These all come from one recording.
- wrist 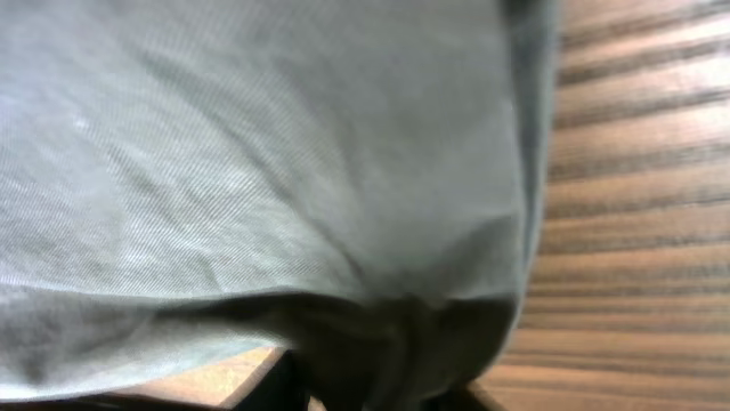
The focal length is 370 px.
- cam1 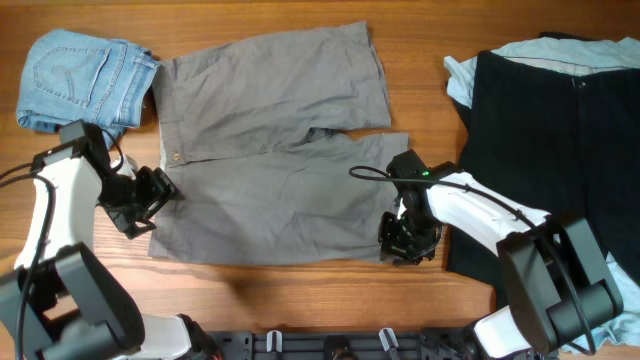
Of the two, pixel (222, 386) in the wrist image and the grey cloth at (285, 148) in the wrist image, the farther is pixel (222, 386) in the wrist image.
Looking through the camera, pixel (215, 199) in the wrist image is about 6.5 centimeters away.
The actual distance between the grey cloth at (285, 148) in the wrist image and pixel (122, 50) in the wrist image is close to 2.5 centimeters.
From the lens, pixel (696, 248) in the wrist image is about 5.6 centimeters away.
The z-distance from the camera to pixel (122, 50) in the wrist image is 4.9 centimeters.
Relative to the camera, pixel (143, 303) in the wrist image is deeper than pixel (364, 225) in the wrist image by 3.1 centimeters.
